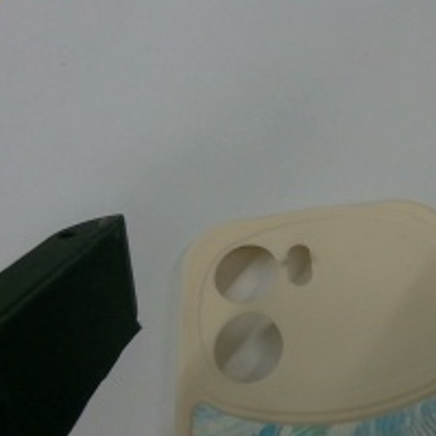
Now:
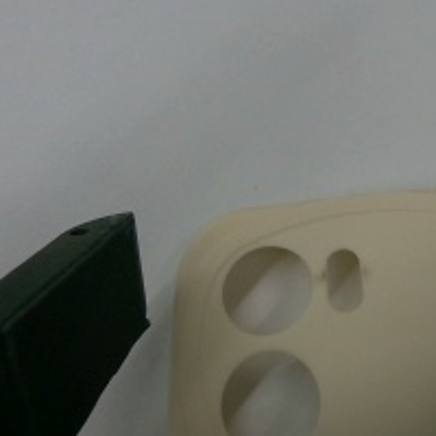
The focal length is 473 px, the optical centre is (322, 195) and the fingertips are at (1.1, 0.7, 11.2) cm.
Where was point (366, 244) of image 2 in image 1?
[316, 241]
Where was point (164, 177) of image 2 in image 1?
[172, 202]
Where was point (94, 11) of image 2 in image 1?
[115, 83]
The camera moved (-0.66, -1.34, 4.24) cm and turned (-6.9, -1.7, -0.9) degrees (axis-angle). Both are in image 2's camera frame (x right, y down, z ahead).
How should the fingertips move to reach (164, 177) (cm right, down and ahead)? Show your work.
Same point in image 1: (172, 202)
Lens distortion: small
With the camera's turn undone = (172, 202) rotated by (6.9, 1.7, 0.9) degrees = (187, 143)
Parallax in y = 143 - 177 = -34 px
Pixels from centre = 143 - 195 = -52 px
Depth = (focal length * move down - pixels from centre * move ahead) / parallax = (473 * (-1.34) - (-52) * 4.24) / (-34) = (-633.82 - (-220.48)) / (-34) = -413.34 / (-34) = 12.2 cm
Right of the camera = (x - centre x) * depth / focal length = (164 - 322) * 12.2 / 473 = -4.1 cm
Down from the camera = (y - centre y) * depth / focal length = (177 - 195) * 12.2 / 473 = -0.5 cm
From the fingertips = (right, down, depth) - fingertips = (-4.1, -0.5, 12.2) - (1.1, 0.7, 11.2) = (-5.2, -1.2, 1.0) cm
Between the fingers? no
